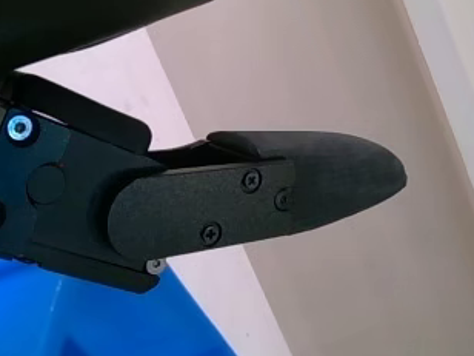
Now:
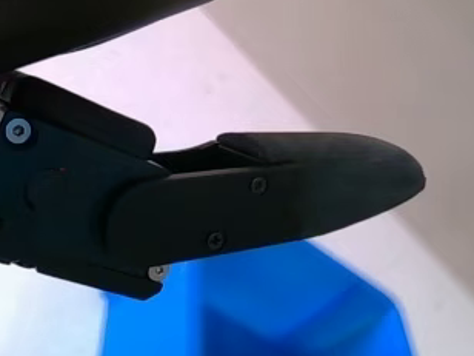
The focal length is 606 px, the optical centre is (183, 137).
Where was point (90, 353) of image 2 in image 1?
out of view
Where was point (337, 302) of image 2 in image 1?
out of view
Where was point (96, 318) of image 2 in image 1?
out of view
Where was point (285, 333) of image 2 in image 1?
out of view
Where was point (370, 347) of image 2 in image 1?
out of view
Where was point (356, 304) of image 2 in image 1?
out of view
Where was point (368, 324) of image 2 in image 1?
out of view
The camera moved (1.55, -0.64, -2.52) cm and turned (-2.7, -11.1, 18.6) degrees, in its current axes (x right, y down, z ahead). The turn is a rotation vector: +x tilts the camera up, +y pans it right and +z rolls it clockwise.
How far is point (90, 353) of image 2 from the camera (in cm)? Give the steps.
Same point in image 1: out of view, so can't triangulate
Depth by eye ≈ 28.1 cm
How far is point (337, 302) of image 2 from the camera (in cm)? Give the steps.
Same point in image 1: out of view, so can't triangulate
Depth by eye ≈ 34.9 cm
